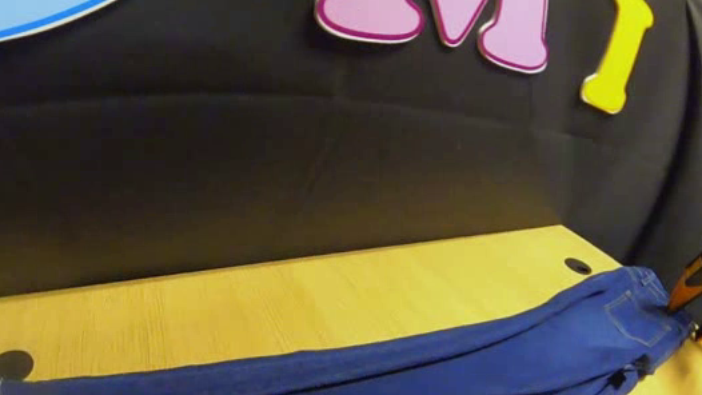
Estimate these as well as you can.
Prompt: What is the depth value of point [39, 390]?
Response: About 25.6 centimetres from the camera.

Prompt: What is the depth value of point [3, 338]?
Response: About 30.5 centimetres from the camera.

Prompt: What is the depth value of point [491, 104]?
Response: About 50.9 centimetres from the camera.

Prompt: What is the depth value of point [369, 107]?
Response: About 42.6 centimetres from the camera.

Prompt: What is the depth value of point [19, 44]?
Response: About 22.7 centimetres from the camera.

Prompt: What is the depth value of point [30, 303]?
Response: About 36.3 centimetres from the camera.

